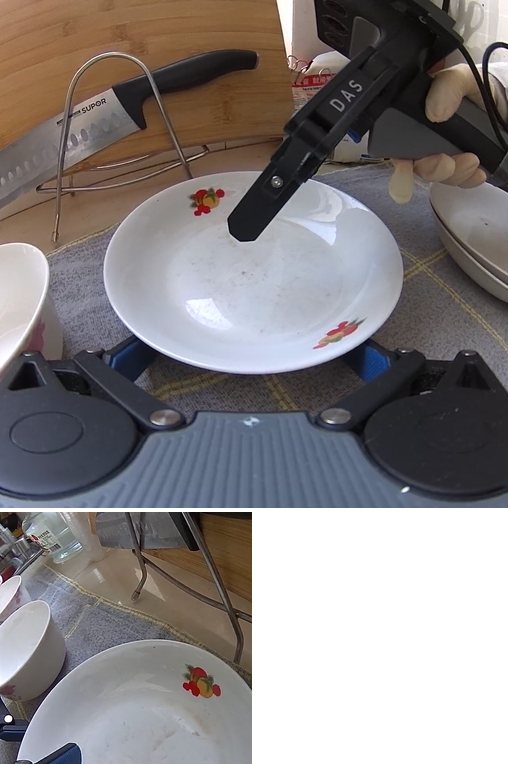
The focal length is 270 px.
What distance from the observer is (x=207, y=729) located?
152 millimetres

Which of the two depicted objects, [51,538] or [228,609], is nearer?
[228,609]

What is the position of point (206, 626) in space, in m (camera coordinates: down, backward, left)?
(-0.011, -0.215, -0.065)

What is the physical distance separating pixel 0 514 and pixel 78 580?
34.50 inches

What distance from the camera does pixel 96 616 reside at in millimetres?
292

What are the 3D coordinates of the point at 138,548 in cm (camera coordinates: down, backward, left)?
(-8.0, -23.1, -0.9)

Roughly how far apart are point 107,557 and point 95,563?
0.021 meters

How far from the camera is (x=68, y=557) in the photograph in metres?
0.467

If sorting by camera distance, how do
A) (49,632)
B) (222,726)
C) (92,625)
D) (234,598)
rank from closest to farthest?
(222,726), (234,598), (49,632), (92,625)

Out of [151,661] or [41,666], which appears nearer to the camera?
[151,661]

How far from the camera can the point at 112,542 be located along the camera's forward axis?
283mm

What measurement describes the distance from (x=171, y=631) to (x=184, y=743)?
10.1cm

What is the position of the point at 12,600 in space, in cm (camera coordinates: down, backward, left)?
(-5.4, -33.9, 15.2)

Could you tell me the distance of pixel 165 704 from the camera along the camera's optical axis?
0.589 feet

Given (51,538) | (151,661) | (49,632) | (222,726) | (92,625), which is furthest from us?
(51,538)

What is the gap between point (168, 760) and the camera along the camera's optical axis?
0.508 ft

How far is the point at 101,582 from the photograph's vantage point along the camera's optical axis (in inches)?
13.52

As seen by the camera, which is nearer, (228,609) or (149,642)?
(228,609)

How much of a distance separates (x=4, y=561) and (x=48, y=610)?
2.003 feet

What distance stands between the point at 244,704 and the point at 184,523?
0.362ft

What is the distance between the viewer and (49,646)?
24.0cm

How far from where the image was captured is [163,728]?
17.0cm

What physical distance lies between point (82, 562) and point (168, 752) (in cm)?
34.3
